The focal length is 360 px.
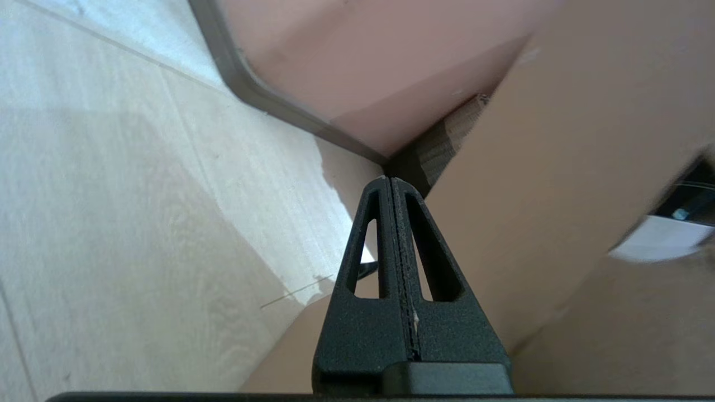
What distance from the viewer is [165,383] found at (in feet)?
0.81

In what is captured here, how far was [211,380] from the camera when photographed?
282 millimetres

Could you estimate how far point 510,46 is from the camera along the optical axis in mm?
825
